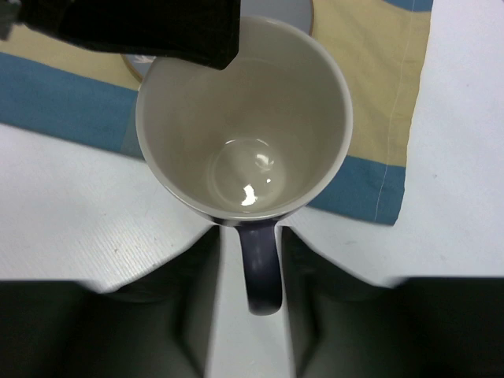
Prompt: Starting a slow downward pan at the top of the picture, which would a viewer see before the other: the mug seen at (246, 139) or the purple handle seen at (261, 265)?
Response: The mug

Prompt: With y growing downward, would a filter keeping objects whose y is smaller than the y of the purple handle seen at (261, 265) keep the mug seen at (246, 139)?
Response: Yes

Prompt: Which of the purple handle seen at (261, 265) or the mug seen at (246, 139) could the wrist camera touch with a longer straight move?
Response: The mug

Prompt: If the frame stays fixed, which way must the picture move to put the placemat seen at (64, 90) in the centre, right or left?
Response: Right

